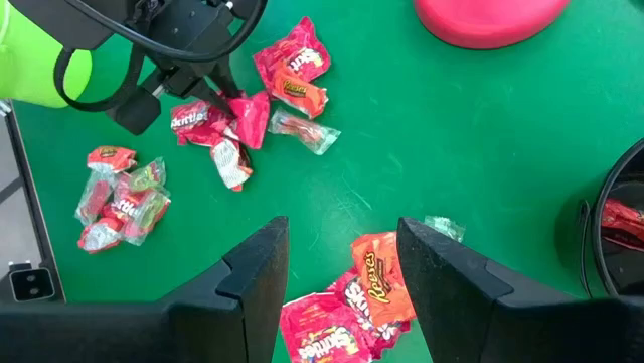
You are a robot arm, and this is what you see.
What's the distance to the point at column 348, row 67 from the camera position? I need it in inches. about 14.1 in
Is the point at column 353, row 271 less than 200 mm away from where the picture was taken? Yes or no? no
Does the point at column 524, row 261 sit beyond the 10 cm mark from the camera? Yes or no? yes
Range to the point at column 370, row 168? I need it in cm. about 33.1 cm
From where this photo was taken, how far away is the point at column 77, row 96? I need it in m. about 0.486 m
